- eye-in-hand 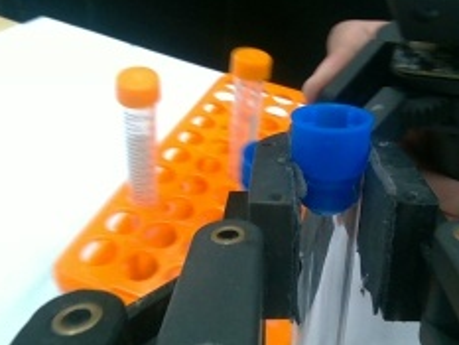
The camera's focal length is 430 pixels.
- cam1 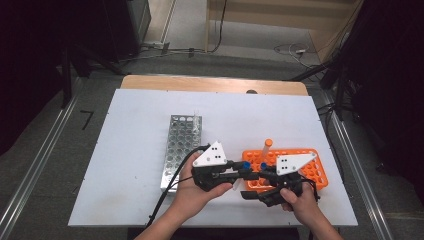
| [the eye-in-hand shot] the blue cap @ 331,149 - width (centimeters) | 1.6 |
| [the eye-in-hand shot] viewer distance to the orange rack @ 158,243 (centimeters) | 23.4 |
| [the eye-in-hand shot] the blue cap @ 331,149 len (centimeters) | 2.7 |
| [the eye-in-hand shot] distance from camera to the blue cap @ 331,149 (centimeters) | 9.1 |
